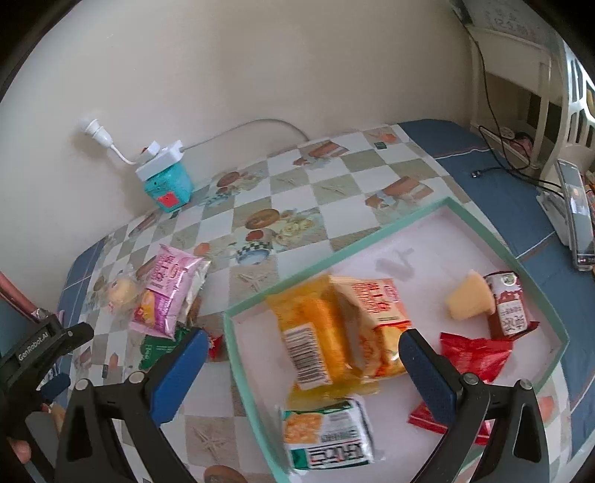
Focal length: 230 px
camera to the point at column 190, row 225 distance pls
Answer:
14.7 inches
Which object has the greater depth, the point at column 341, row 346 or the point at column 277, row 234?
Answer:
the point at column 277, row 234
distance from camera to the point at column 184, row 422?
Answer:
7.1 inches
What's the depth of the point at column 291, row 378 in this frame?
Answer:
7.4 inches
Does the point at column 169, row 339 lie beyond 5 inches of the camera?
Answer:
yes
Along the viewing direction, how far away is the point at column 213, row 294?
Answer:
10.7 inches
What's the as-the-crow-flies distance from the point at column 190, row 225 to the point at column 184, row 422?
Answer:
12.4 inches
